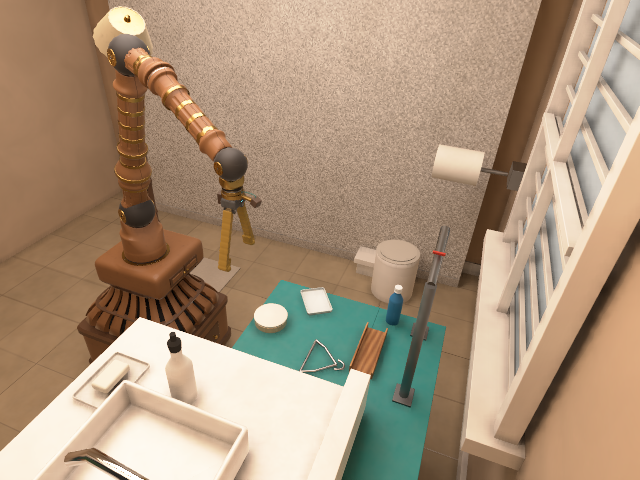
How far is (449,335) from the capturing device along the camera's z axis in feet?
8.734

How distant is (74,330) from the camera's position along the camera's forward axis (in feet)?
8.365

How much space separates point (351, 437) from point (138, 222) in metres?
1.269

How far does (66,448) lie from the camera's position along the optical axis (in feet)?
3.341

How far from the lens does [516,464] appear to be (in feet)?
3.720

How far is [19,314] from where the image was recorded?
263.4 cm

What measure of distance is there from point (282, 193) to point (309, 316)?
5.394 ft

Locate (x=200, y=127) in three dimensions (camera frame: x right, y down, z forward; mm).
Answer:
(-344, -323, 1253)

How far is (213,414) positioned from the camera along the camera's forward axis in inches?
43.52

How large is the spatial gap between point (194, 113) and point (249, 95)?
1.691m

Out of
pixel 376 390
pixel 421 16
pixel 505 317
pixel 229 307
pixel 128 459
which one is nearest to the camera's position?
pixel 128 459

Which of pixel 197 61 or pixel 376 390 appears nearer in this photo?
pixel 376 390

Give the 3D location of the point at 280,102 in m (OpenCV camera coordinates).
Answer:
(-0.254, -0.884, 2.801)

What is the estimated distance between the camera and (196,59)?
285.4 centimetres

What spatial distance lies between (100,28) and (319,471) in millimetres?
1636

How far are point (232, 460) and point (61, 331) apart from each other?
1.994 metres

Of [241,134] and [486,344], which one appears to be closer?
[486,344]

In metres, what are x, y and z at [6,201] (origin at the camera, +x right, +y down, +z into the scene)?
(-2.126, -0.261, 2.955)

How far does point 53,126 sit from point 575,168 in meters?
3.332

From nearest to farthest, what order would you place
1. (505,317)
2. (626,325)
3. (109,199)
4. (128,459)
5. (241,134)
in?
(626,325), (128,459), (505,317), (241,134), (109,199)

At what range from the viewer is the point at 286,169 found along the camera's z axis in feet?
9.999

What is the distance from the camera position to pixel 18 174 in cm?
299.0
